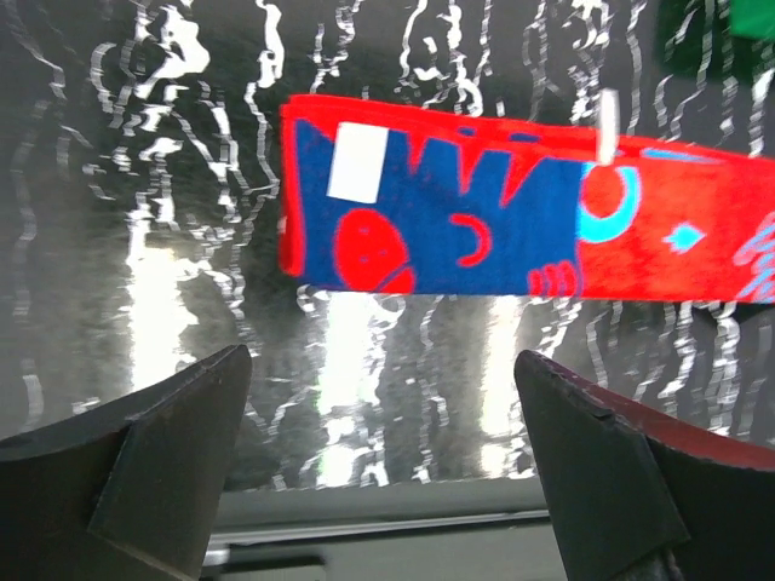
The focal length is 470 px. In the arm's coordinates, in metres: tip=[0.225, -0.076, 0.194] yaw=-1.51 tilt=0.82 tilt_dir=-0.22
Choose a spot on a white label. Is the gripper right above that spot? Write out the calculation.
White label: pixel (361, 144)
Spot straight below the gripper: (309, 299)
Gap right in the image ~ 0.032 m
Gap up in the image ~ 0.104 m
Image right, in the arm's axes = (cos(yaw), sin(yaw)) = (cos(-1.51), sin(-1.51)) = (0.061, -0.998)
Image up, in the arm's axes = (-sin(yaw), cos(yaw)) = (0.998, 0.061)
Move = gap right * image right + gap up * image up = 0.032 * (0.061, -0.998) + 0.104 * (0.998, 0.061) = (0.106, -0.026) m
New position = tip + move = (0.225, -0.076) + (0.106, -0.026) = (0.331, -0.102) m
Length of the move = sqrt(0.106**2 + (-0.026)**2) = 0.109 m
Lined up (within 0.02 m)? 0.109 >= 0.02, so no
